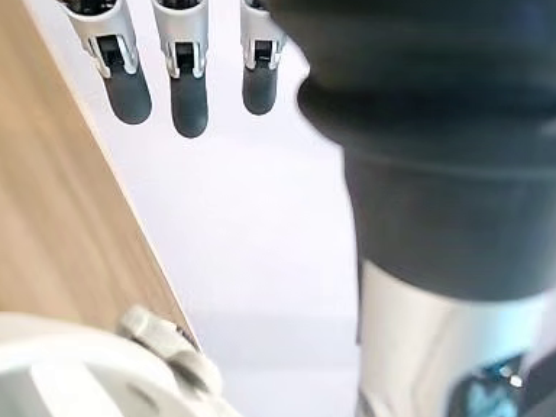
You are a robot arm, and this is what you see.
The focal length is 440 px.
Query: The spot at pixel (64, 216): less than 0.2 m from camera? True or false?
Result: True
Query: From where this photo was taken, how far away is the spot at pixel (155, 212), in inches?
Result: 6.4 in
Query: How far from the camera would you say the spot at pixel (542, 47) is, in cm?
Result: 4.5 cm
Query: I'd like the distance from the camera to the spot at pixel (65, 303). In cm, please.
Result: 10.6 cm
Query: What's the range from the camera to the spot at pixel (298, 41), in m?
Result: 0.055 m
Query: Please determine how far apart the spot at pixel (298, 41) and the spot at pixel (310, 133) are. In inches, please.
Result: 5.4 in
